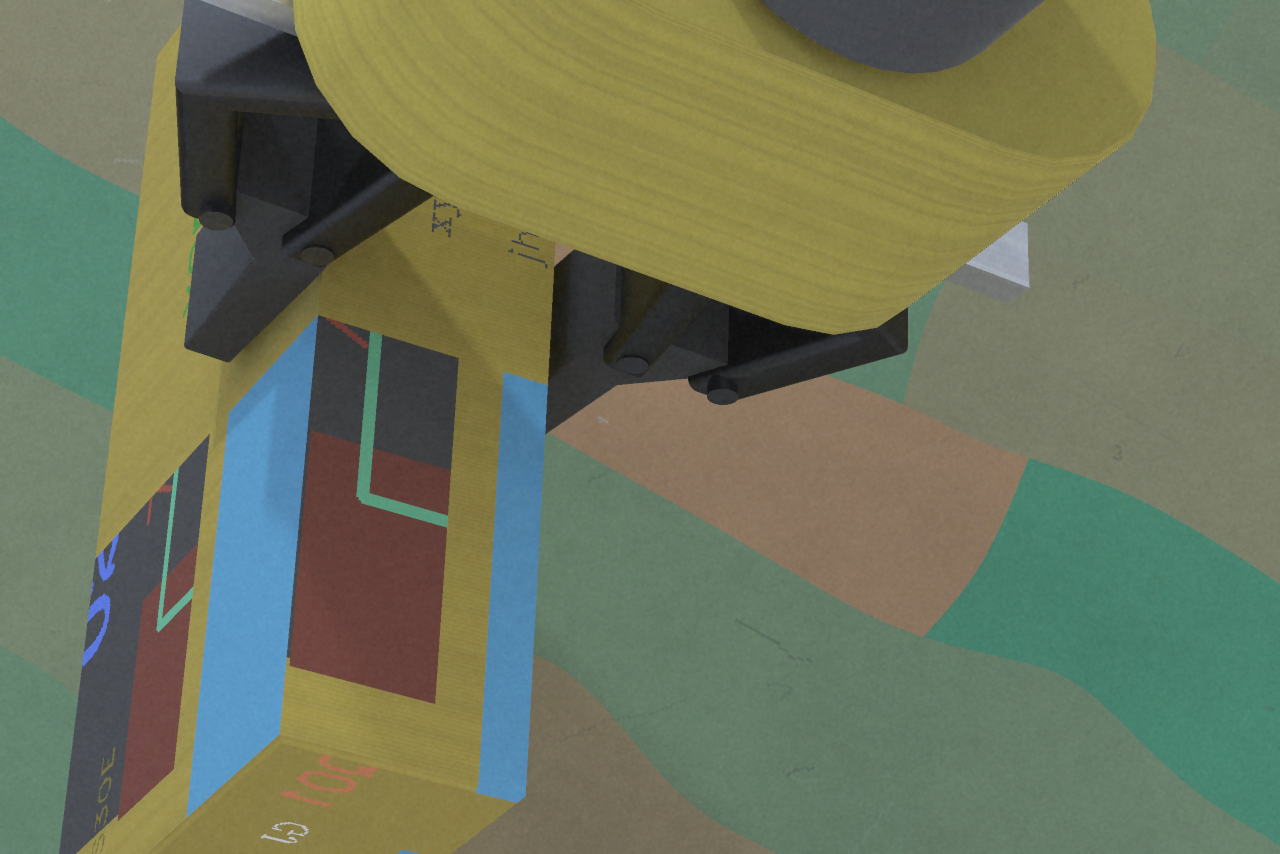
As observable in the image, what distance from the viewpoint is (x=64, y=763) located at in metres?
0.645

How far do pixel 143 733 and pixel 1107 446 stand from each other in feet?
0.714

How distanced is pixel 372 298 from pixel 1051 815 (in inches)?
7.95

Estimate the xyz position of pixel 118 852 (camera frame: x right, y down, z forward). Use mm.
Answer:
(-73, 59, 506)

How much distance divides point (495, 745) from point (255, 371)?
70 millimetres

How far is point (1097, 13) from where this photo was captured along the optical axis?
455mm

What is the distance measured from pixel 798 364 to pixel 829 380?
0.506ft

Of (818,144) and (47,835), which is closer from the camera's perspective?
(818,144)

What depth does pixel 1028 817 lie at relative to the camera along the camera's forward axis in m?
0.643

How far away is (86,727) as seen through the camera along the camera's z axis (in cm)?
53.5

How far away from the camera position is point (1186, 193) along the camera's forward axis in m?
0.669

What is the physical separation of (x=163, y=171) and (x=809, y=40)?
183 millimetres

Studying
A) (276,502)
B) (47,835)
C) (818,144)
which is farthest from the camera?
(47,835)

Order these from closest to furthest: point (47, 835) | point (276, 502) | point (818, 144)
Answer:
point (818, 144) → point (276, 502) → point (47, 835)

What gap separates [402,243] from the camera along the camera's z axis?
0.504m

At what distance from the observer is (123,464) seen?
1.822 feet

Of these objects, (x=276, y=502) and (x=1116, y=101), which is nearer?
(x=1116, y=101)

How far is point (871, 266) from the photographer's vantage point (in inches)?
18.02

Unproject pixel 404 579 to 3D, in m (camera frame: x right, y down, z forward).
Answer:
(-0.031, 0.020, 0.480)

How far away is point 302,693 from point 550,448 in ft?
0.647

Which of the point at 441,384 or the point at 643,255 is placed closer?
the point at 643,255

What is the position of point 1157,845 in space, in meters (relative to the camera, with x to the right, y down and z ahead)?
(0.092, 0.074, 0.642)

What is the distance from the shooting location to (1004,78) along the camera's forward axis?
1.444ft
